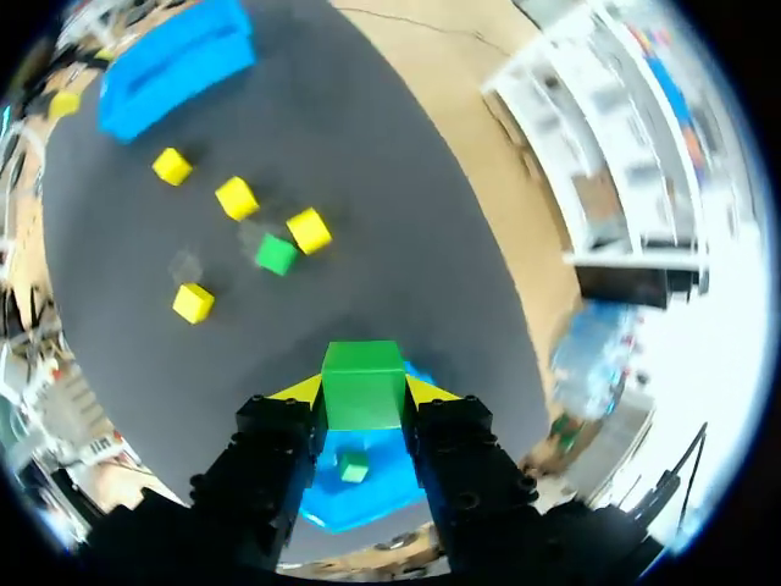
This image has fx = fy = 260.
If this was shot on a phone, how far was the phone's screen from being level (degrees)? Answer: ~15 degrees
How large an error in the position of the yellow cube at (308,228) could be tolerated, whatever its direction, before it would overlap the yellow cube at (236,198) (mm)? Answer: ~39 mm
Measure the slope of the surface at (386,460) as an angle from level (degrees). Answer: ~2 degrees
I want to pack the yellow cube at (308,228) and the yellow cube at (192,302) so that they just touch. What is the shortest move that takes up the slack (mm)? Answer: ~112 mm
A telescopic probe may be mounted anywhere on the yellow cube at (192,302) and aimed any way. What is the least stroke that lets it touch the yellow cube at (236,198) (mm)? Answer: ~82 mm
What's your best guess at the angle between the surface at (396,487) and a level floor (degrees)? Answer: ~88 degrees
